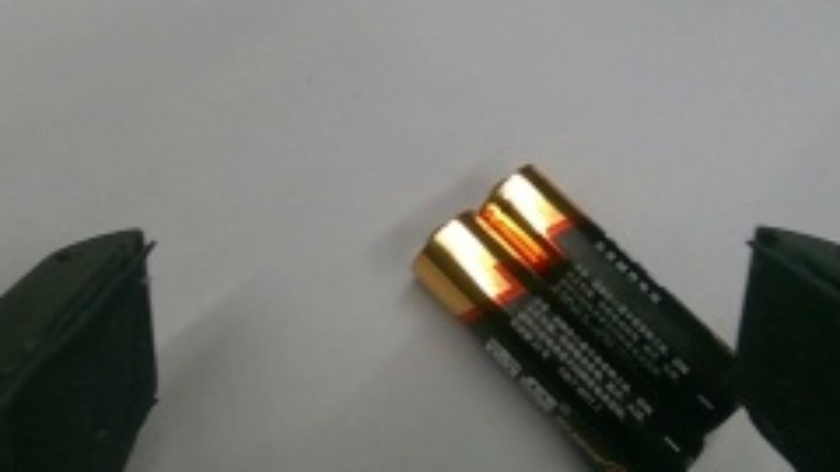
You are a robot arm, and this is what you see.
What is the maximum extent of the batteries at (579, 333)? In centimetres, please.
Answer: My estimate is 5.0cm.
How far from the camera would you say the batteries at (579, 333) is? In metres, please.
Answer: That's 0.117m.
